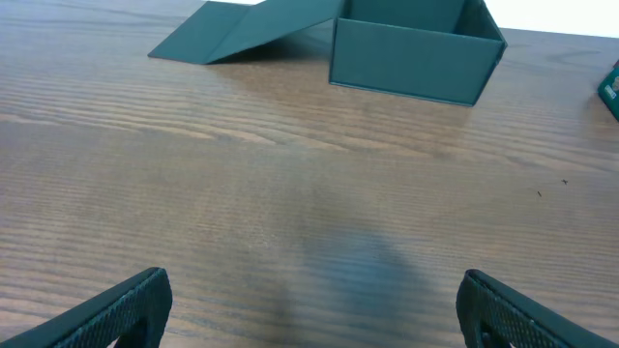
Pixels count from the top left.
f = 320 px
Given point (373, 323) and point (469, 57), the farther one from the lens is point (469, 57).
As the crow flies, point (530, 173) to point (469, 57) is 5.4 in.
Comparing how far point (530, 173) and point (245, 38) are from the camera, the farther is point (245, 38).
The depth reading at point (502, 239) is 10.2 in.
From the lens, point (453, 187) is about 11.6 in away.
